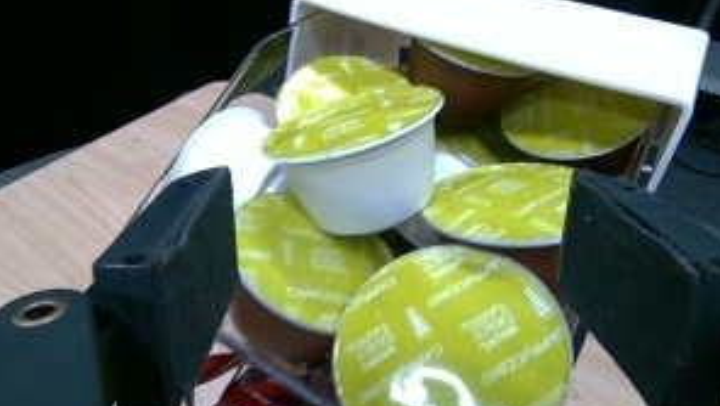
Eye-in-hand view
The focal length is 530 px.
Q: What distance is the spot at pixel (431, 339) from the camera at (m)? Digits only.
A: 0.123
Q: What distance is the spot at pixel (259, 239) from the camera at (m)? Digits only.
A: 0.144
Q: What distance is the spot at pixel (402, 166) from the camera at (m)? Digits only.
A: 0.137
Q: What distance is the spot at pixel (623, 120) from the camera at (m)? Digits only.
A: 0.178
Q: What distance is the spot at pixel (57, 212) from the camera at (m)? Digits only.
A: 0.457
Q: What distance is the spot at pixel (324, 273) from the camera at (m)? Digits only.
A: 0.145
